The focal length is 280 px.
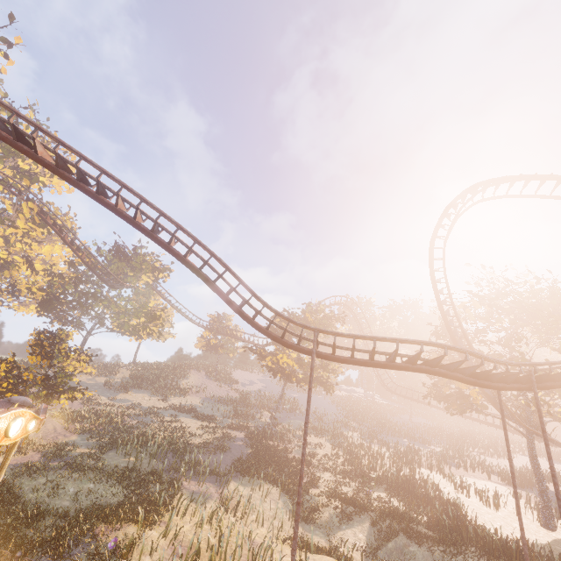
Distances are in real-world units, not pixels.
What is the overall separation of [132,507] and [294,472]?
12.3m

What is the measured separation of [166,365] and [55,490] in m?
40.5

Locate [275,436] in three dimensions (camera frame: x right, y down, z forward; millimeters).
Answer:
(-531, 17126, 30875)

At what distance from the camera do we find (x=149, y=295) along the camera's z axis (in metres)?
52.8

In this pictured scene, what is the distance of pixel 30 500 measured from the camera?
12570 millimetres

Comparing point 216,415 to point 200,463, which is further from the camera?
point 216,415

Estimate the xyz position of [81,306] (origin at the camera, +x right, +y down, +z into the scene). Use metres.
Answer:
(-23.07, 3.00, 32.59)

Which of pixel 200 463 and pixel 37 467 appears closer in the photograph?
pixel 37 467

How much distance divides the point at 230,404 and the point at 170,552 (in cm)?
2927

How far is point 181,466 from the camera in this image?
18000 millimetres

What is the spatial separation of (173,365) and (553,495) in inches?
2135

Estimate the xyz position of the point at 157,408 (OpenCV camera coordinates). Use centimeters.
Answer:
(-1471, 1523, 3350)

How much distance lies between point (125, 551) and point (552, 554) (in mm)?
22110

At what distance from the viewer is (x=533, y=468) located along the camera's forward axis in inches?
883

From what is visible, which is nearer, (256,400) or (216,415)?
(216,415)

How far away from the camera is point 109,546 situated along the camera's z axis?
9977 millimetres

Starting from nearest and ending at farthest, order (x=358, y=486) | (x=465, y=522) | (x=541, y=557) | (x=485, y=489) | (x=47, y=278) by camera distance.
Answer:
(x=541, y=557)
(x=465, y=522)
(x=358, y=486)
(x=485, y=489)
(x=47, y=278)

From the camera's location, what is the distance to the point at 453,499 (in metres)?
21.2

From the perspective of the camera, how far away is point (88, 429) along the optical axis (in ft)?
72.0

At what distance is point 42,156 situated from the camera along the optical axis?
1202 cm

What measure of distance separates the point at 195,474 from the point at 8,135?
67.3 feet

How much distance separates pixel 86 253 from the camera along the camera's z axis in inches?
1282

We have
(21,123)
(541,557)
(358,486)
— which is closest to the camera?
(541,557)
